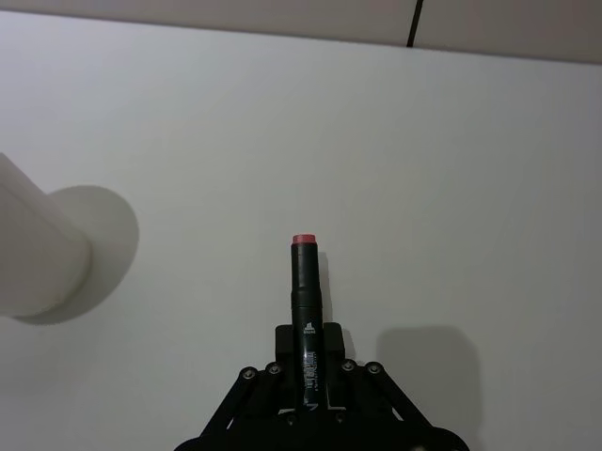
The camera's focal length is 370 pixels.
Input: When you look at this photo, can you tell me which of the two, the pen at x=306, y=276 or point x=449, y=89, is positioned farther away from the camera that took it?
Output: Point x=449, y=89
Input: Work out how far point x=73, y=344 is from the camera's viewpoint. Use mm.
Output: 208 mm
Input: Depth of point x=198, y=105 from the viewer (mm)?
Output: 277 mm
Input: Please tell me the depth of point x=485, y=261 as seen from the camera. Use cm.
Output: 21.4 cm
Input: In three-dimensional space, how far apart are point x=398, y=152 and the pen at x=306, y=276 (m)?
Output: 0.131 m
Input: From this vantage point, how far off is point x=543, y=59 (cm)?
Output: 27.2 cm
